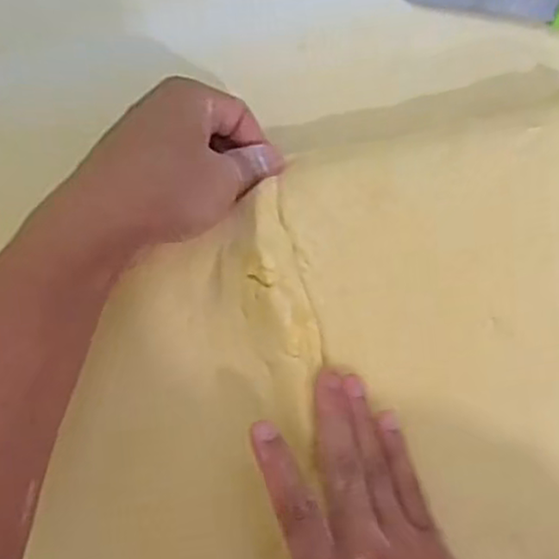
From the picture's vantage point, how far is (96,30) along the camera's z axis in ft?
1.413

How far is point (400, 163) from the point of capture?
1.182ft

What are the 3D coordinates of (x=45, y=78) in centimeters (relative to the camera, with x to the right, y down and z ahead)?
(-13.7, -11.5, 43.1)

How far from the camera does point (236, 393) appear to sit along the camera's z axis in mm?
341

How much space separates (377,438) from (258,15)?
266mm

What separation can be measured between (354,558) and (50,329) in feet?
0.527

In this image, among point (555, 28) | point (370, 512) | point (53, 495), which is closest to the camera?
point (370, 512)

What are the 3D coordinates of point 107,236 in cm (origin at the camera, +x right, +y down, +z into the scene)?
(-7.2, -1.6, 29.5)

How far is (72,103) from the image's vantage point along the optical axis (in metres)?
0.430

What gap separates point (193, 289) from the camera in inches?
13.81

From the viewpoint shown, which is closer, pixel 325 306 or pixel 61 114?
pixel 325 306

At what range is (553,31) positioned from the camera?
16.54 inches

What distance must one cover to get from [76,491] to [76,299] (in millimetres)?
113

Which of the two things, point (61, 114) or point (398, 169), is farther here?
point (61, 114)

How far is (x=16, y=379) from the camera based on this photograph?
25.7 cm

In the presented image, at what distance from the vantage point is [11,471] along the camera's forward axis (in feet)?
0.826

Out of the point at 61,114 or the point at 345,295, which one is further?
the point at 61,114

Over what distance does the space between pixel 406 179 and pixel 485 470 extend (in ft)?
0.516

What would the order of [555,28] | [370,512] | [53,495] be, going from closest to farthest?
[370,512] < [53,495] < [555,28]

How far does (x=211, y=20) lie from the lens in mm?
432

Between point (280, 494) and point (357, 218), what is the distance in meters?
0.147

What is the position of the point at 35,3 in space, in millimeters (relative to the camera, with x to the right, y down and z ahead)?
(-142, -158, 434)

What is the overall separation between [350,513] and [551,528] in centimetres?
12.1
